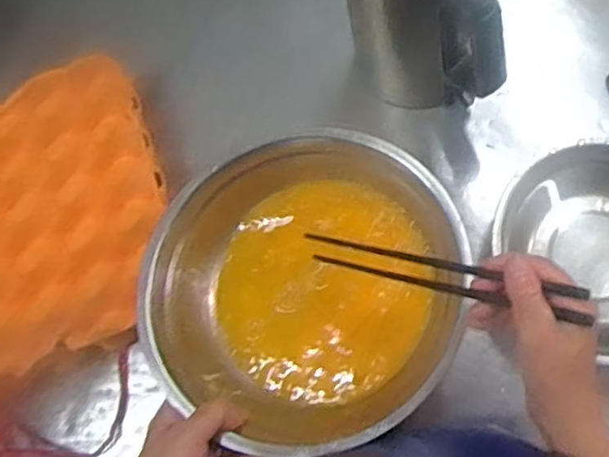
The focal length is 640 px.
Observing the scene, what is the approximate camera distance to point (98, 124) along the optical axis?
2.476ft

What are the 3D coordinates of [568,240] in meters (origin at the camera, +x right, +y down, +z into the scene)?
(0.286, 0.016, 0.666)

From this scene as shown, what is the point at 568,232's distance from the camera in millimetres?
665

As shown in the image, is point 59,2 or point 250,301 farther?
point 59,2

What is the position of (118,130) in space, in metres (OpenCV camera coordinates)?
(-0.191, -0.109, 0.749)

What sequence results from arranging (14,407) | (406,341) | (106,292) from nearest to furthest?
1. (406,341)
2. (106,292)
3. (14,407)

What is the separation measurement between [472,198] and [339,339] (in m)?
0.238

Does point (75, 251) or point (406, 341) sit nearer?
point (406, 341)

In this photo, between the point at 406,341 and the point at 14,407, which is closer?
the point at 406,341

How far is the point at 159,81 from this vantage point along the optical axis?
2.858 feet

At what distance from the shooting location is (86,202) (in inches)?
29.21

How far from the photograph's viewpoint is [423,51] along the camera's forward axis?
70.3 centimetres

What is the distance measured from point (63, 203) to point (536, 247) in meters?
0.497

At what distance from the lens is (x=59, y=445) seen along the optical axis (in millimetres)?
789

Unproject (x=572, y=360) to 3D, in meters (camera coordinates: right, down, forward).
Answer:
(0.186, 0.093, 0.433)

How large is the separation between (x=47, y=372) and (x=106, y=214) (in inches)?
7.00

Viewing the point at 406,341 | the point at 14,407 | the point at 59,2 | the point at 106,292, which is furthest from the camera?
the point at 59,2

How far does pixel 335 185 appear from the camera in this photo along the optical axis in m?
0.645

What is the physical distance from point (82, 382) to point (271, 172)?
0.322 meters

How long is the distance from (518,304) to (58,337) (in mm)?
468

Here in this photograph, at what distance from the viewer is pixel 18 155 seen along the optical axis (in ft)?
2.506

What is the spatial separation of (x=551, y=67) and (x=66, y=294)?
591 mm

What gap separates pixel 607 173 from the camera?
63.7cm
